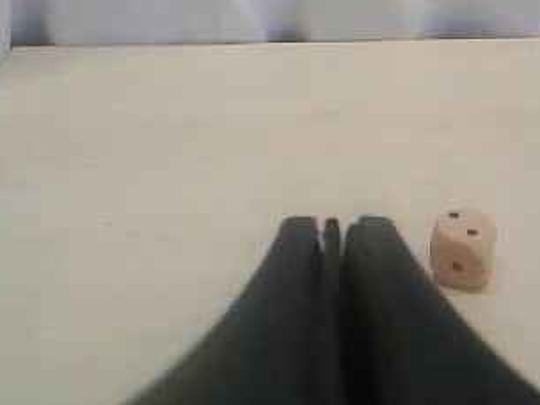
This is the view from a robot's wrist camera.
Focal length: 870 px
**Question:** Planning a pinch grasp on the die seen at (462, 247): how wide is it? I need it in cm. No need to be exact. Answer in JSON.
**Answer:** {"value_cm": 3}

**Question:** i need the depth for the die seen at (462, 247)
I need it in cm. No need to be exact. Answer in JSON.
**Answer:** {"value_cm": 42}

